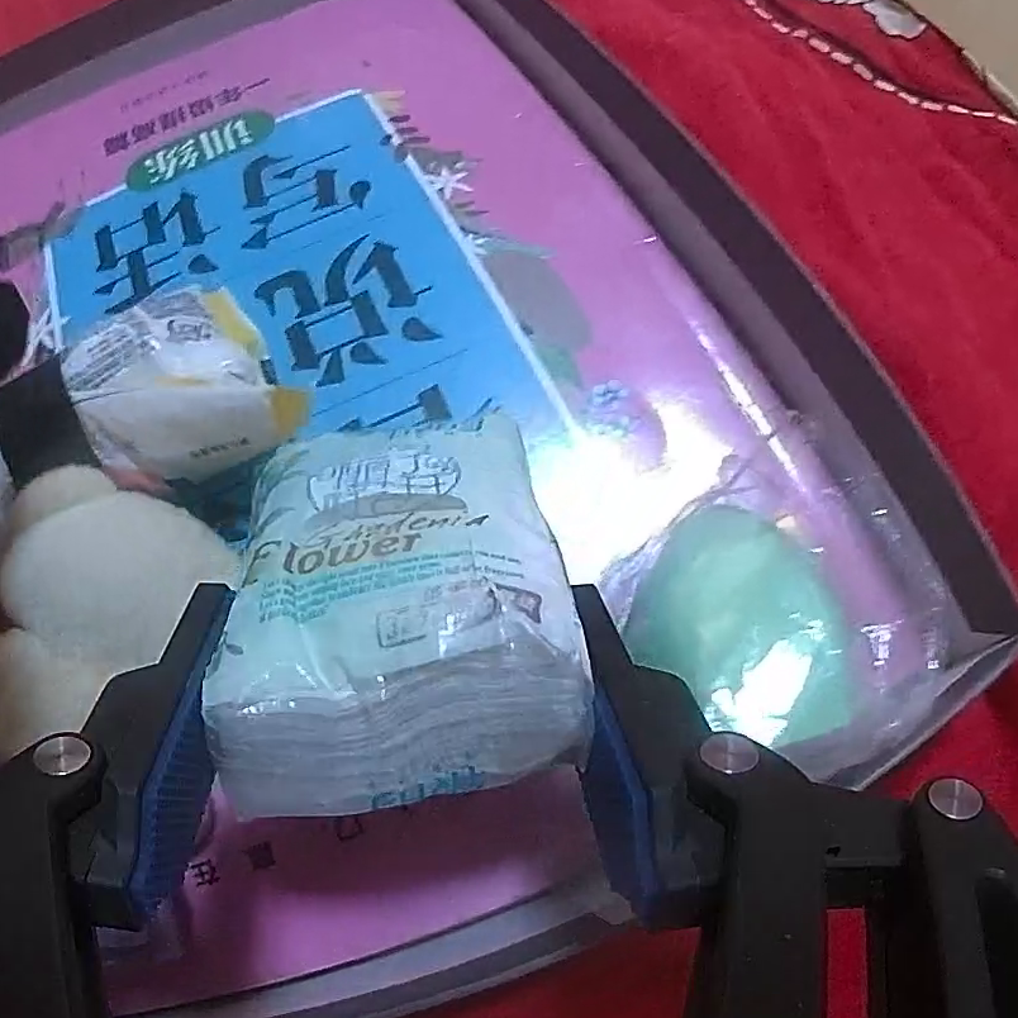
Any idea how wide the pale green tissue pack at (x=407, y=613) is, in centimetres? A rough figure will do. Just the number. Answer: 5
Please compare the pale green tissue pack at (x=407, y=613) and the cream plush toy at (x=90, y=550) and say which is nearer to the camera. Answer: pale green tissue pack
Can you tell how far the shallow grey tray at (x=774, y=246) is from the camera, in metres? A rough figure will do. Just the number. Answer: 0.16
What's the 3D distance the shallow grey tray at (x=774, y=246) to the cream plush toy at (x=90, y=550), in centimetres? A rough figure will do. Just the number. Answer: 15
